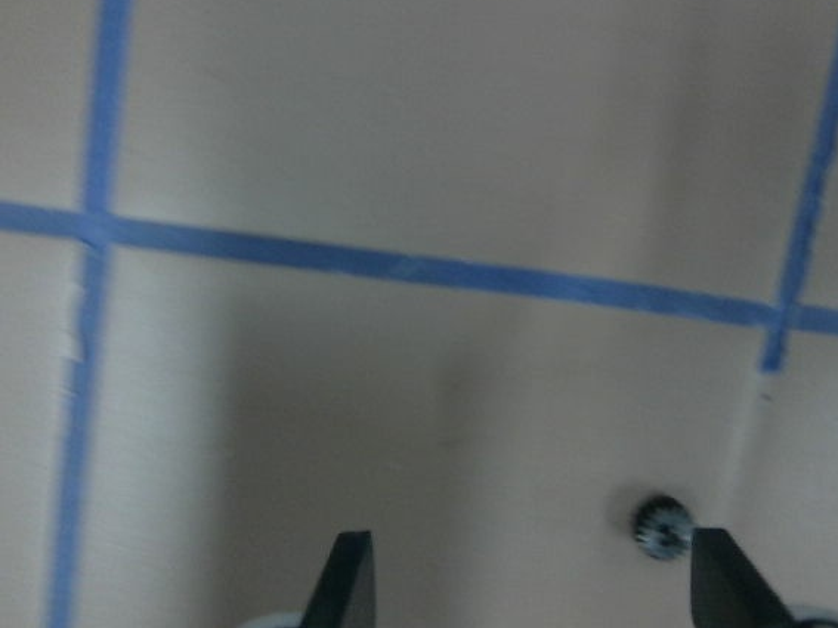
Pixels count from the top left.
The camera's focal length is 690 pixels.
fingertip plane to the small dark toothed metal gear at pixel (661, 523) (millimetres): 97
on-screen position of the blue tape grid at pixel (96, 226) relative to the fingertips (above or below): above
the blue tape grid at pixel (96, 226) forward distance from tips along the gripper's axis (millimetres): 78
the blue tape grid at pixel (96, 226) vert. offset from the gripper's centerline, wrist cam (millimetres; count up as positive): +77
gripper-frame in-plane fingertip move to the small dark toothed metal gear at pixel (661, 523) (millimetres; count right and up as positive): +57, -34
